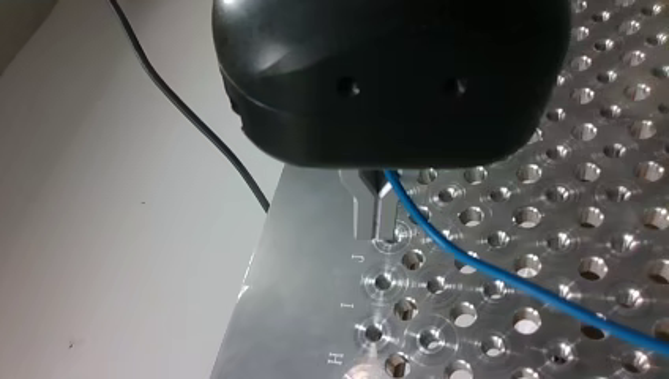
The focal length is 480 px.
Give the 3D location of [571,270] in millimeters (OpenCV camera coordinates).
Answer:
(78, 22, 163)

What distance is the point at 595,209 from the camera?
0.17 metres

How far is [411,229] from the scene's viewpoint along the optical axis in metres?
0.19

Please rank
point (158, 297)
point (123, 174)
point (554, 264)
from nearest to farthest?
point (554, 264), point (158, 297), point (123, 174)

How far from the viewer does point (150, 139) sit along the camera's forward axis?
1.39 meters

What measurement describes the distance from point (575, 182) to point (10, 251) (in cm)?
149.4

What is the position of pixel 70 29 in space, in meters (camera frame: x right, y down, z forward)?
(-1.137, -0.738, 2.025)

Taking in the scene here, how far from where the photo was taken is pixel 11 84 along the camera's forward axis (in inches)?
75.17

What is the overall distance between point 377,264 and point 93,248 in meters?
1.20

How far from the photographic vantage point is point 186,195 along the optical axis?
1.21 m

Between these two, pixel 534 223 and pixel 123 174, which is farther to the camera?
pixel 123 174

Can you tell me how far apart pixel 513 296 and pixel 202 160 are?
1.19 metres

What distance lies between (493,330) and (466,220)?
0.05m

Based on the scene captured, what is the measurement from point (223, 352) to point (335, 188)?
0.08 meters

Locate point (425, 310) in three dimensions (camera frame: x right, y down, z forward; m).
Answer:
(0.030, 0.038, 0.171)

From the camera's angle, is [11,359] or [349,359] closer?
[349,359]

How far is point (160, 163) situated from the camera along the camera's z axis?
1.31 m

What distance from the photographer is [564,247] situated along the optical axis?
0.17 metres

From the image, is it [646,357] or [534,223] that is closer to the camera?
[646,357]

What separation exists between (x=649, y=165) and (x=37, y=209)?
154.7 centimetres

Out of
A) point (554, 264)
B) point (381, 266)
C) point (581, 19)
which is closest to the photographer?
point (554, 264)

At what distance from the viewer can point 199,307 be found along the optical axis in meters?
1.00

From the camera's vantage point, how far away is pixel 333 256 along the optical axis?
0.20m
